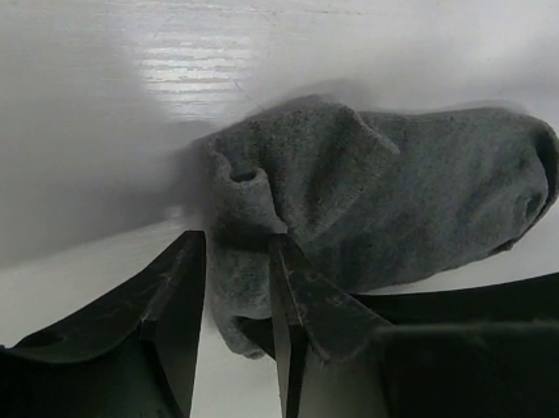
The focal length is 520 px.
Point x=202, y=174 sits 15.5 centimetres from the camera.
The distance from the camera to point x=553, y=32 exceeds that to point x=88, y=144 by 7.0 centimetres.
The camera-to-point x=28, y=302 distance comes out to 14.8 centimetres.
